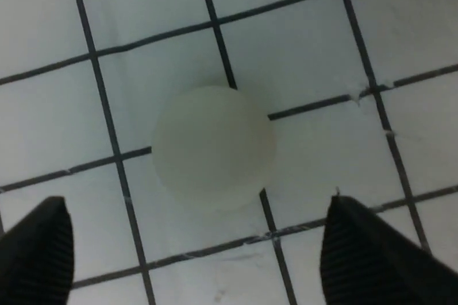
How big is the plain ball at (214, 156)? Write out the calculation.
Real size: about 4.2 cm
Opposite edges: (214, 86), (214, 211)
Apparent size = 211 - 86 = 125 px
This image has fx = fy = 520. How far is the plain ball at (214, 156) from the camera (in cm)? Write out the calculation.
Depth = focal length * real size / apparent size = 520 * 4.2 / 125 = 17.5 cm
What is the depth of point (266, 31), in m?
0.191
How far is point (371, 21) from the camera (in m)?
0.188
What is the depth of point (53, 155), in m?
0.191
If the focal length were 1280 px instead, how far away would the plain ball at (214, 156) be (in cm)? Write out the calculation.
Depth = focal length * real size / apparent size = 1280 * 4.2 / 125 = 43.0 cm
